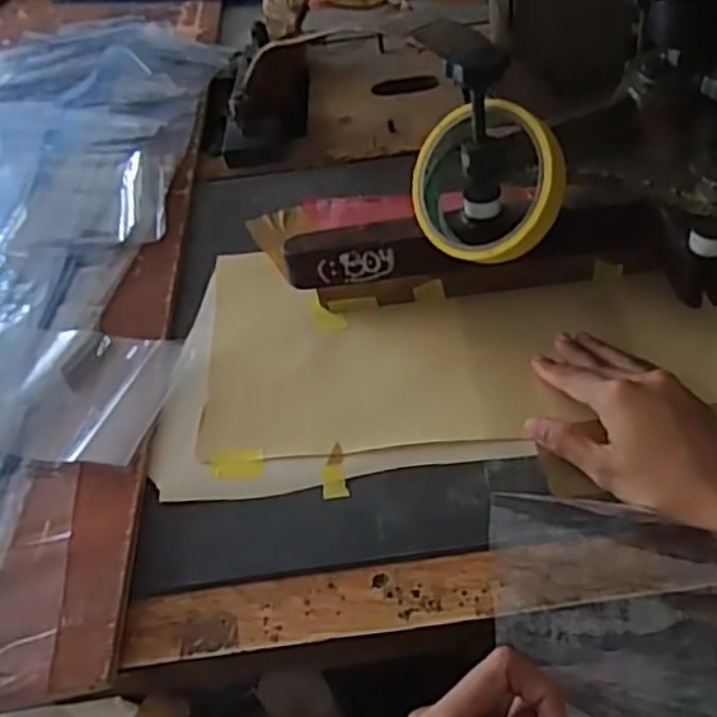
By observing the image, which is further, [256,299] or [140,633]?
[256,299]

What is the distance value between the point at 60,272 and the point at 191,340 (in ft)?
0.42

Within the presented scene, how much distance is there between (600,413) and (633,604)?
9.5 cm

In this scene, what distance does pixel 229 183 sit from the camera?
0.66 m

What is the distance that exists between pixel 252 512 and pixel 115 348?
0.542 feet

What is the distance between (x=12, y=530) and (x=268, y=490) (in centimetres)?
13.2

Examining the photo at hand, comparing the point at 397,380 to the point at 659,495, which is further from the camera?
the point at 397,380

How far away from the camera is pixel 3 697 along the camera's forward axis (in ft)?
1.13

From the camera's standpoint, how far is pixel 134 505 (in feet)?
1.35

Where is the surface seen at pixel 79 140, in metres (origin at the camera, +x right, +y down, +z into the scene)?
(-0.239, -0.190, 0.677)

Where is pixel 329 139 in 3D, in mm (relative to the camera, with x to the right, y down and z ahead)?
(-25, -205, 699)

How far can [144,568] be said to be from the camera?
38.5cm

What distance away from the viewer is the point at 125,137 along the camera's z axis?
678 mm

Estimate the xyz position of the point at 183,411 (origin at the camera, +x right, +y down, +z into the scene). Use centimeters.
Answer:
(-10.2, 3.1, 45.4)

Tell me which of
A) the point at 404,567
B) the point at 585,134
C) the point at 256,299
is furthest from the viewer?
the point at 256,299

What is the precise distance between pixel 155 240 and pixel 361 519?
310 mm

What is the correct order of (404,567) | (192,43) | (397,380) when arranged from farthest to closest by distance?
1. (192,43)
2. (397,380)
3. (404,567)

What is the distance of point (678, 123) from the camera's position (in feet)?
1.30

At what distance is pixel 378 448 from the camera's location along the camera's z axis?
16.38 inches

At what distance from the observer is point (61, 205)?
2.032ft

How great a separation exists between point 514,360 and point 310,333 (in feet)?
0.44

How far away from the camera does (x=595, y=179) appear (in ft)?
1.33

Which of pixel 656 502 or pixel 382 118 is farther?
pixel 382 118
